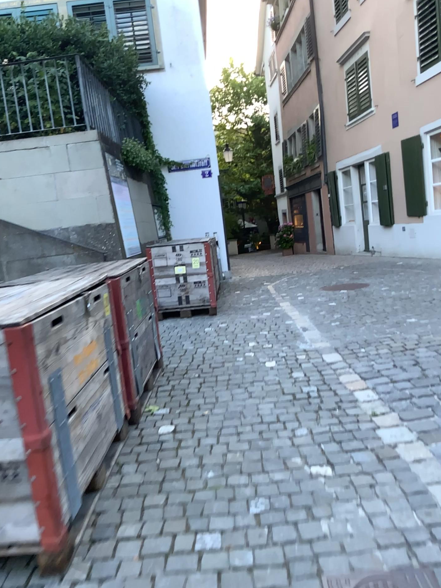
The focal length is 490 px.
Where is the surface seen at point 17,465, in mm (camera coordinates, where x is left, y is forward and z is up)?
(710, 1732, -600)

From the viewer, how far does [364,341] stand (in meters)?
4.35

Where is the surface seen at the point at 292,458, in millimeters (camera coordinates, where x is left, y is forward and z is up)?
(-362, 2489, -825)

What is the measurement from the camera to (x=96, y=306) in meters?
2.49

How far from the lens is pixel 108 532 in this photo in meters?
2.02

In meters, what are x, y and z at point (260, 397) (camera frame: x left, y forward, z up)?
(-0.27, 3.35, -0.70)

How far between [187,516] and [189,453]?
566 mm

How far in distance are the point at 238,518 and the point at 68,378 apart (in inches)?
35.9

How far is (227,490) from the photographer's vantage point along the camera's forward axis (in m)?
2.26

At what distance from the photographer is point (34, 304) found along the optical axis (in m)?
1.95

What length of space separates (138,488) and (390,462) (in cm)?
119

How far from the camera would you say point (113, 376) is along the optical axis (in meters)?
2.79

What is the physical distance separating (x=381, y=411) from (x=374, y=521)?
104cm

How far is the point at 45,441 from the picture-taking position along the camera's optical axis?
173cm

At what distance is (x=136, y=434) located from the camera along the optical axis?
2.94 m

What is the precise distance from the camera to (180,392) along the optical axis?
3591mm

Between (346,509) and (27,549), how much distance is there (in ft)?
4.05

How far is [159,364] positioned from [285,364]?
1079mm
